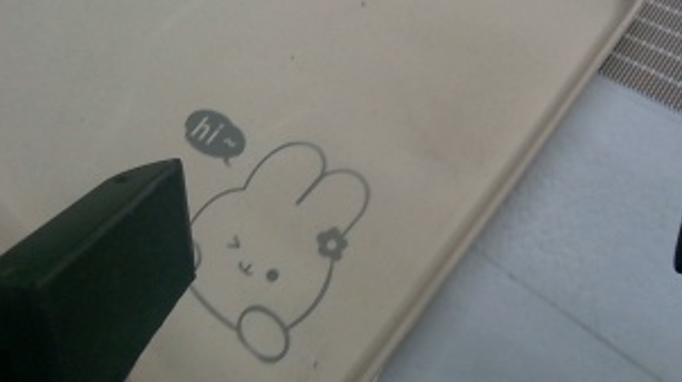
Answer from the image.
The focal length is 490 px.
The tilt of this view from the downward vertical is 25 deg.
